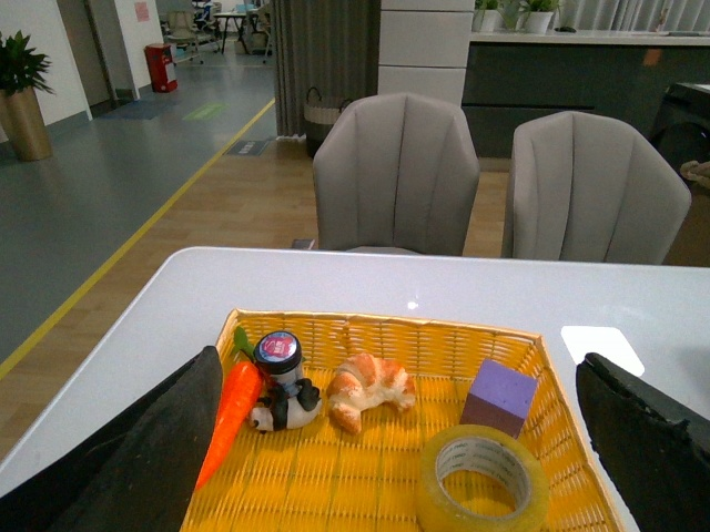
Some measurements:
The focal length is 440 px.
Q: Seen from the camera, does reaching the carrot at column 229, row 415 from its left put the hand between the tape at column 480, row 482 and the carrot at column 229, row 415?
A: no
Q: Turned upside down by a half turn, would the image show the carrot at column 229, row 415 in its left half?
A: no
